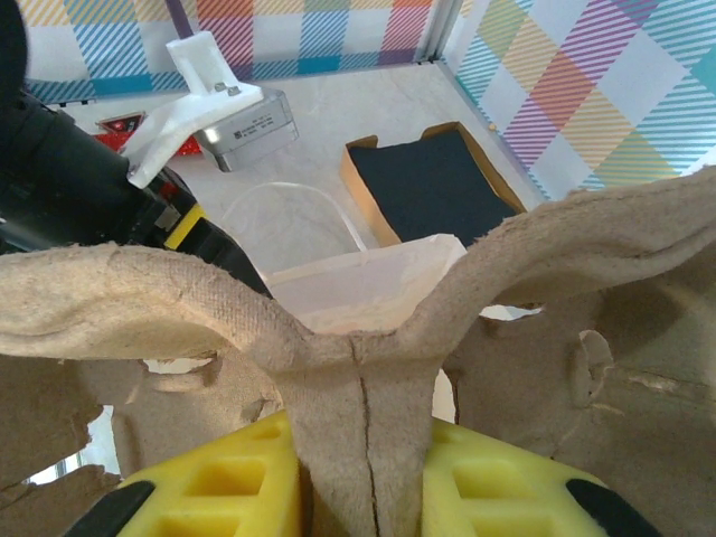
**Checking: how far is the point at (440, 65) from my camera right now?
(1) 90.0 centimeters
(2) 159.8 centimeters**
1

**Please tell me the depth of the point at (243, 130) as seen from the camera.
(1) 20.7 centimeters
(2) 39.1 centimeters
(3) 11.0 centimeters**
1

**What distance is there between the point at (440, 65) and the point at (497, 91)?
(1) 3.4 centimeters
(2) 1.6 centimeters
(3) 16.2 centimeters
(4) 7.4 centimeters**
3

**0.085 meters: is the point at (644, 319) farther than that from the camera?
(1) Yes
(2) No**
1

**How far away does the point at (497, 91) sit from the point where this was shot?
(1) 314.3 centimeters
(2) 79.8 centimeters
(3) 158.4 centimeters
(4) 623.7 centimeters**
2

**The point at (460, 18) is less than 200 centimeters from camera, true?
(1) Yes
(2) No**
1

